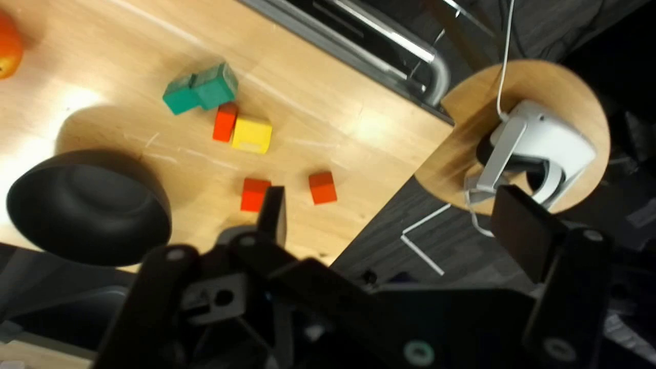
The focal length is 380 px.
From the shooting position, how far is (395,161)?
1.690 feet

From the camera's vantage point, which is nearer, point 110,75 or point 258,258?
point 258,258

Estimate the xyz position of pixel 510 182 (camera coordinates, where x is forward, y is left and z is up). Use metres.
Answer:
(0.673, -0.324, 0.008)

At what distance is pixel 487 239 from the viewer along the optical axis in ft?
7.153

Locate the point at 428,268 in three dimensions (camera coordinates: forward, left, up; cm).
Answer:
(231.3, -61.0, -50.7)

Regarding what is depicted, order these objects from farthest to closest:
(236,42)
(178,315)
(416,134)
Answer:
(416,134), (236,42), (178,315)

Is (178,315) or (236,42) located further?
(236,42)

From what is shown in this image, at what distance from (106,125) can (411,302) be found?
450 mm

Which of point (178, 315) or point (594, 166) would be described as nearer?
point (178, 315)

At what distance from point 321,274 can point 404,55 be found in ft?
1.434

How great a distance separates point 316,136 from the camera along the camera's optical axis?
1.561 ft

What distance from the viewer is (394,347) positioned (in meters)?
0.067

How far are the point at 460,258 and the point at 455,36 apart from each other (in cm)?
179.4

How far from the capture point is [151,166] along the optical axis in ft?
1.554

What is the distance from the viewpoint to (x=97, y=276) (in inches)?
53.81

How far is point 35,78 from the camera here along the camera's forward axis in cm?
39.0

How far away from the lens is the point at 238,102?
0.434m

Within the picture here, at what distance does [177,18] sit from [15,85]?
188 mm

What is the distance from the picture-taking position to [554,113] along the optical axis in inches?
23.38

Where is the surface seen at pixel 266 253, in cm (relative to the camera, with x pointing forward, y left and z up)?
(10.6, 1.8, -1.9)

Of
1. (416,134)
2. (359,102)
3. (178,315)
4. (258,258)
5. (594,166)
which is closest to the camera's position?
(178,315)

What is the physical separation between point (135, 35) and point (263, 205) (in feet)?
1.092

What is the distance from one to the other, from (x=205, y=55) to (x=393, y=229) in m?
1.753
